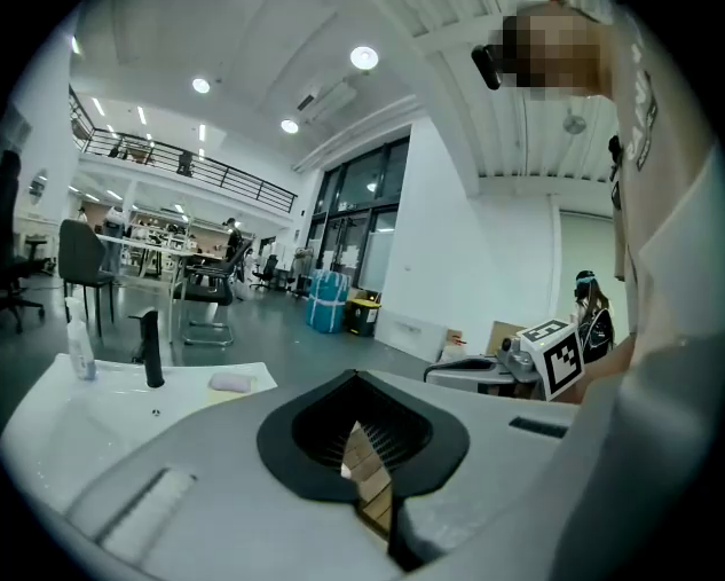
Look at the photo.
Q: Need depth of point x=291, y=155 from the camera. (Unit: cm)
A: 522.4 centimetres
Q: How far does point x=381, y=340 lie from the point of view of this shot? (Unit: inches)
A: 105.1 inches
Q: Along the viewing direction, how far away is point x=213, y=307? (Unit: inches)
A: 85.4 inches
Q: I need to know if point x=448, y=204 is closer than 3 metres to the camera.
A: Yes
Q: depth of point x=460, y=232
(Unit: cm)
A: 220.2 centimetres
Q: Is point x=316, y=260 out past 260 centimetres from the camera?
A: Yes
